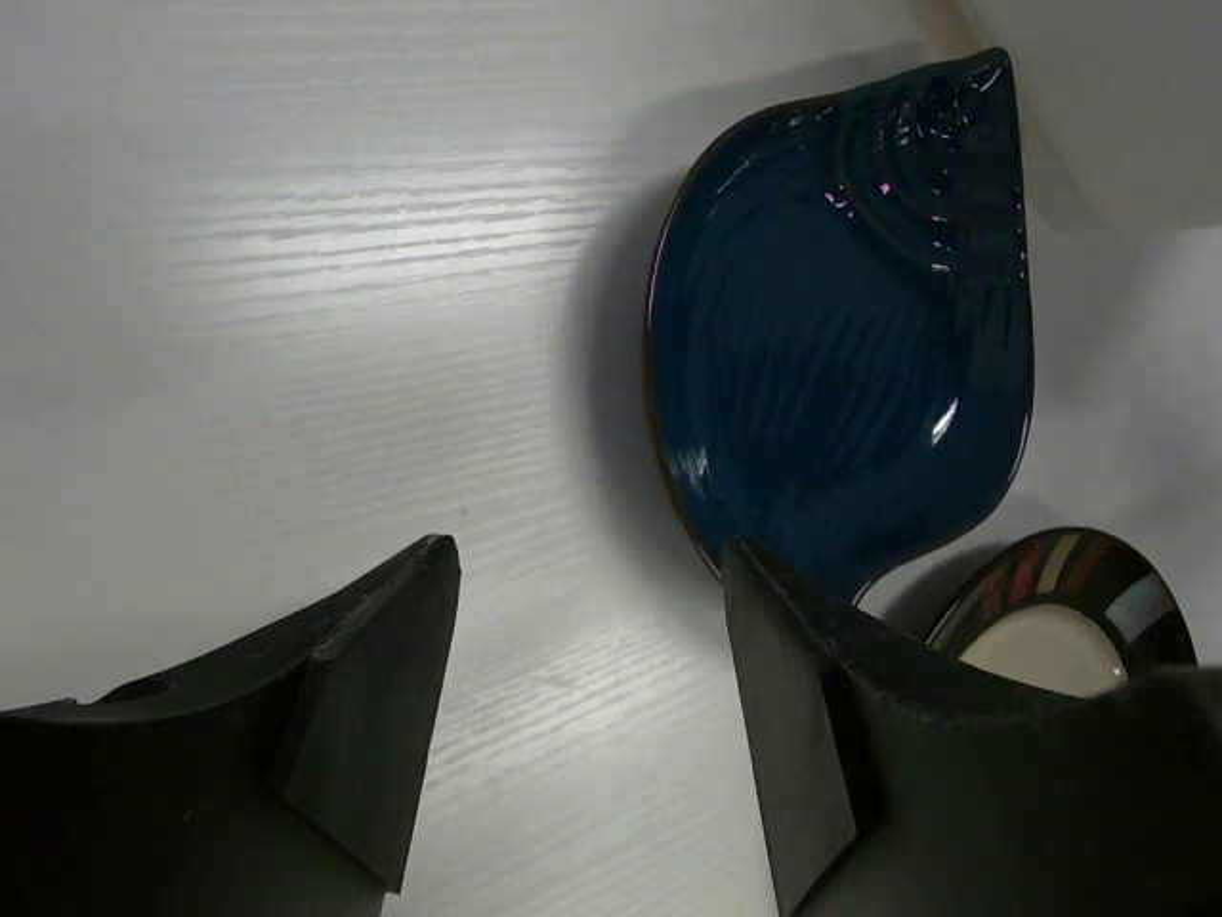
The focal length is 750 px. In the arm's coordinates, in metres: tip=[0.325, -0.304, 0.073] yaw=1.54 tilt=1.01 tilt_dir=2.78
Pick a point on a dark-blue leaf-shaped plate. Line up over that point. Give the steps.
Dark-blue leaf-shaped plate: at (842, 363)
Where the gripper would land: (489, 537)
Offset right in the picture ≈ 0.114 m
Offset up in the picture ≈ 0.055 m
Picture right, in the arm's axes = (cos(yaw), sin(yaw)) = (cos(1.54), sin(1.54)) = (0.031, 1.000)
Picture up, in the arm's axes = (-sin(yaw), cos(yaw)) = (-1.000, 0.031)
Move = offset right × picture right + offset up × picture up = 0.114 × (0.031, 1.000) + 0.055 × (-1.000, 0.031) = (-0.051, 0.116) m
New position = tip + move = (0.325, -0.304) + (-0.051, 0.116) = (0.274, -0.188) m
Length of the move = √((-0.051)² + 0.116²) = 0.127 m
Already lined up (within 0.02 m)? 0.127 ≥ 0.02, so no
